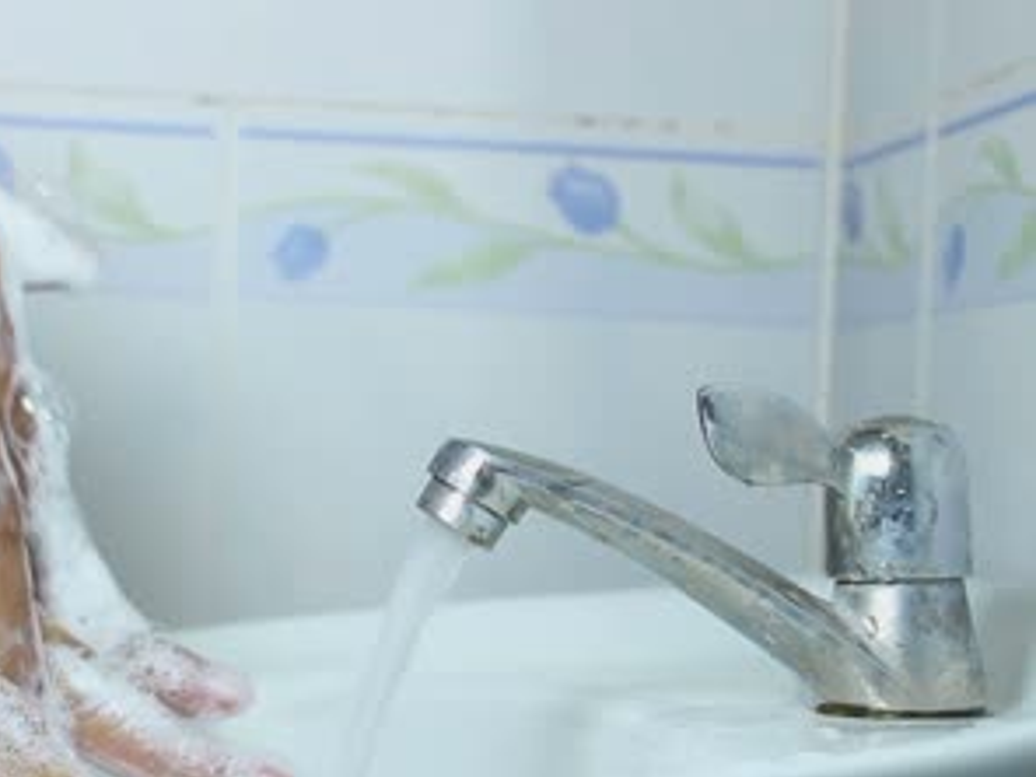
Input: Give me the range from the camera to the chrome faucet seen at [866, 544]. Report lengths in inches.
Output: 31.6 in
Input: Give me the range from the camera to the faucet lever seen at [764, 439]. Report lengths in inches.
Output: 30.9 in
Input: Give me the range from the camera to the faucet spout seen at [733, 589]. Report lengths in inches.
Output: 31.2 in
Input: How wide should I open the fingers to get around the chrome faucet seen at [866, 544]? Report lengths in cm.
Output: 5.7 cm
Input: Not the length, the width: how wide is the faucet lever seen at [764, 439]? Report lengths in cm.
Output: 2.3 cm
